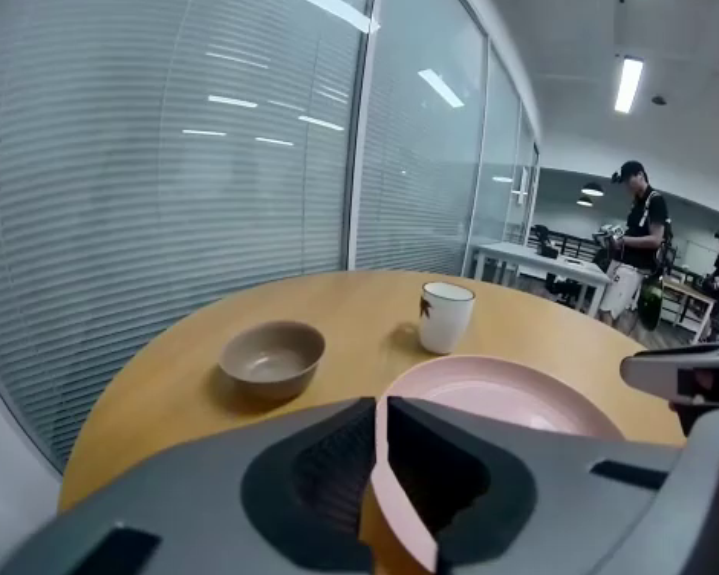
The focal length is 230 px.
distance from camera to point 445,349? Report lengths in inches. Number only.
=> 12.8
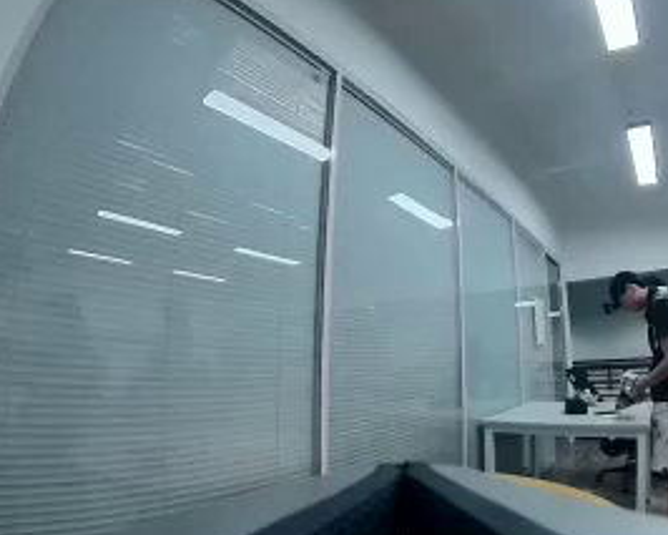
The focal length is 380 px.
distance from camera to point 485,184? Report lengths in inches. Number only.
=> 109.2
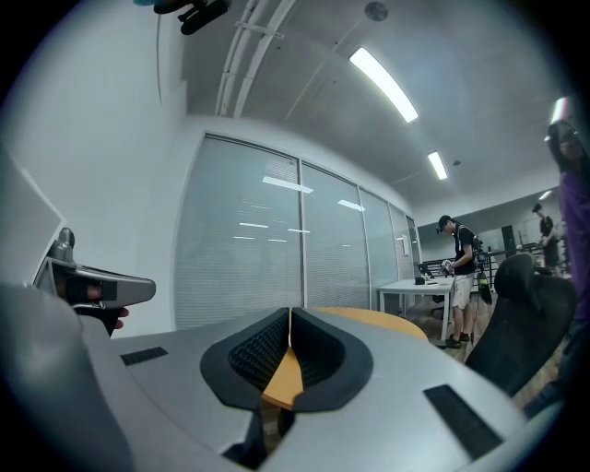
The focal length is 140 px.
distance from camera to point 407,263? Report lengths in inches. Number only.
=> 104.8
